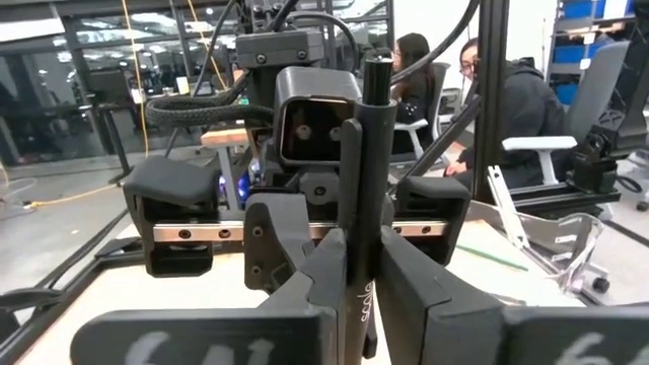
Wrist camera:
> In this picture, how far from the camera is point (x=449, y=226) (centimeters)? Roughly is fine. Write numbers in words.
Twenty centimetres.
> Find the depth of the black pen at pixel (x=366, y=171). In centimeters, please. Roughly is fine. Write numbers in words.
Eight centimetres.
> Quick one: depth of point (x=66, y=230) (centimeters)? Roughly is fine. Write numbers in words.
Two hundred eighty-three centimetres.
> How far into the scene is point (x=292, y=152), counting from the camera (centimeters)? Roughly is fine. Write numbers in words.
Nineteen centimetres.
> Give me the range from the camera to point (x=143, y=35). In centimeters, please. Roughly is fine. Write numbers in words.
Three hundred ninety-five centimetres.
